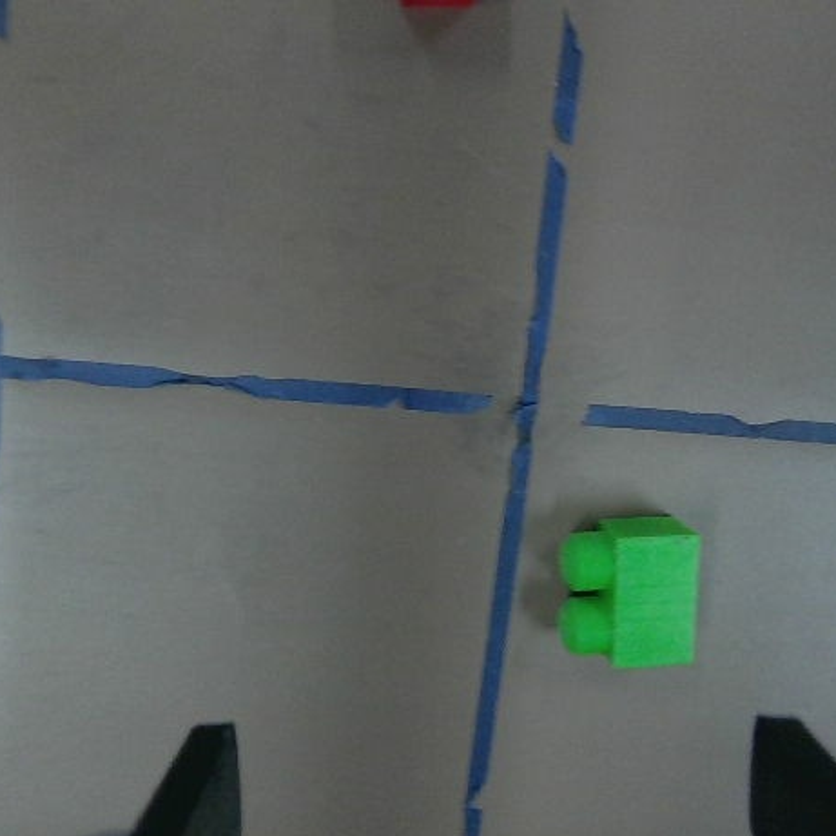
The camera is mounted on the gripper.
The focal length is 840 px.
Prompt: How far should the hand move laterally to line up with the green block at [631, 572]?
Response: right 3.1 in

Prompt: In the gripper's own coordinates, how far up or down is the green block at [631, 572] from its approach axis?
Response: down 0.9 in

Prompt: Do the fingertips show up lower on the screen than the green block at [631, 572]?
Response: yes

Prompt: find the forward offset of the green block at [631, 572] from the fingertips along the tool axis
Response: about 8.4 in

